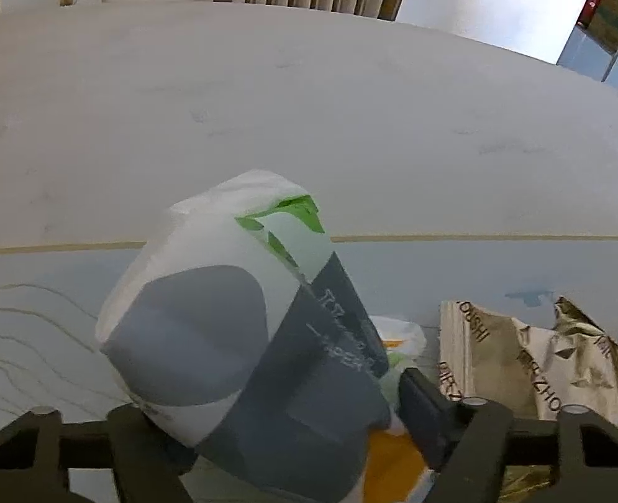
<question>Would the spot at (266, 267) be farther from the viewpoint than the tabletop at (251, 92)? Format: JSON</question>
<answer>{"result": false}</answer>
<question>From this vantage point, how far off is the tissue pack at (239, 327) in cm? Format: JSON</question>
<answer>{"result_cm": 8.9}</answer>
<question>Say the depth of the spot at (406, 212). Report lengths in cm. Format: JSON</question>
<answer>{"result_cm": 25.9}</answer>
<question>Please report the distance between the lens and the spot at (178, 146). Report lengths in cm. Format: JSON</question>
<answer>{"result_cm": 26.0}</answer>
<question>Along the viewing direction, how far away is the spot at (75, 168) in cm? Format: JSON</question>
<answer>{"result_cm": 23.4}</answer>
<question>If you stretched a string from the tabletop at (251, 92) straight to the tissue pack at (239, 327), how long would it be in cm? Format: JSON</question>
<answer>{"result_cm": 25.5}</answer>
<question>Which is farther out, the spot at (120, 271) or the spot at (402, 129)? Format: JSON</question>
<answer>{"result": "spot at (402, 129)"}</answer>
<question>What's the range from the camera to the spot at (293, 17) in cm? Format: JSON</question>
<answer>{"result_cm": 41.2}</answer>
